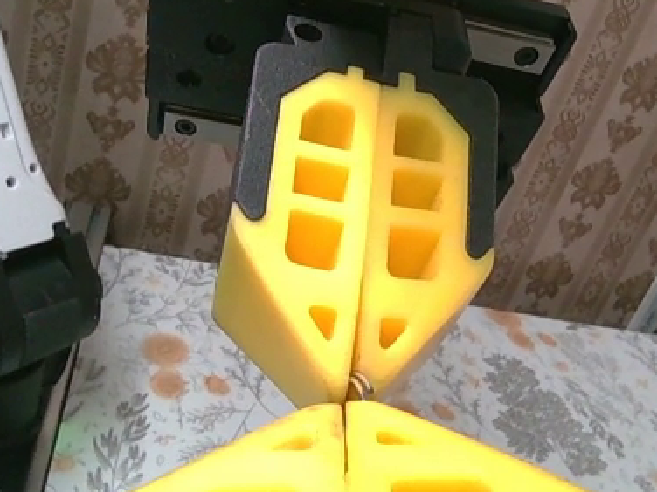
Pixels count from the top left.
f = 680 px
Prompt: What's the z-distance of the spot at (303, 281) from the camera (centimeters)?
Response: Estimated at 12.0cm.

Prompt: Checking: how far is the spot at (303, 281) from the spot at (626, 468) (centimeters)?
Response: Estimated: 61.1cm.

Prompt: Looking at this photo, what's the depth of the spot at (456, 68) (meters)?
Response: Estimated at 0.140m.

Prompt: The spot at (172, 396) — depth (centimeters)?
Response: The spot at (172, 396) sits about 53.9cm away.

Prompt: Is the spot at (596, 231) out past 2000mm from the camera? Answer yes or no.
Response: no

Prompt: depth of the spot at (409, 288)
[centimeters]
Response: Around 12.4cm.

